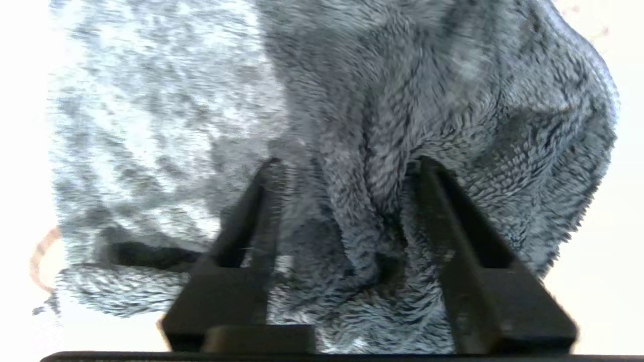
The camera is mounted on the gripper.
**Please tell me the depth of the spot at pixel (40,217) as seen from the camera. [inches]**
around 5.7 in

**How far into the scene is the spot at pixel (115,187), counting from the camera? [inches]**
around 5.6 in

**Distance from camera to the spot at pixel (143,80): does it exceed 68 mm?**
yes

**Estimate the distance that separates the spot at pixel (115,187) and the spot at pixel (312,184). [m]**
around 0.087 m

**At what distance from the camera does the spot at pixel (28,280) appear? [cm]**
around 16.2 cm

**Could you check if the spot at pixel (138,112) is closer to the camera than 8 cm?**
no

